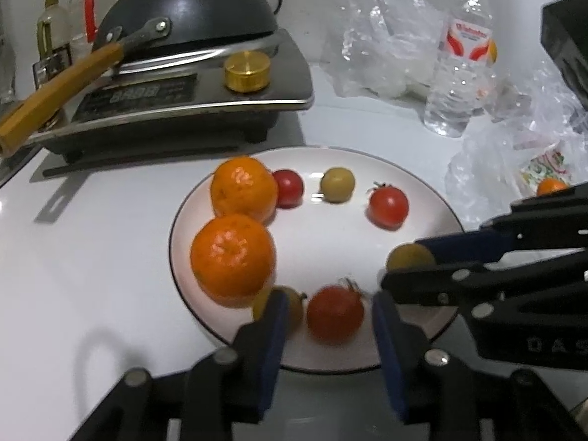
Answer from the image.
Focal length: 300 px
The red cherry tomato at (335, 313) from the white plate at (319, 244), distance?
3.2 inches
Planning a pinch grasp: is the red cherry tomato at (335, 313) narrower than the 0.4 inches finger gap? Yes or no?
no
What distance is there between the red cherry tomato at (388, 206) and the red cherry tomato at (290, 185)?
2.7 inches
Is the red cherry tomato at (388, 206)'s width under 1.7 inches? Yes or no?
yes
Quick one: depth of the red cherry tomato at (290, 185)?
8.0 inches
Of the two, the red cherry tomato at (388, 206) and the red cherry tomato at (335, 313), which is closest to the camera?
the red cherry tomato at (335, 313)
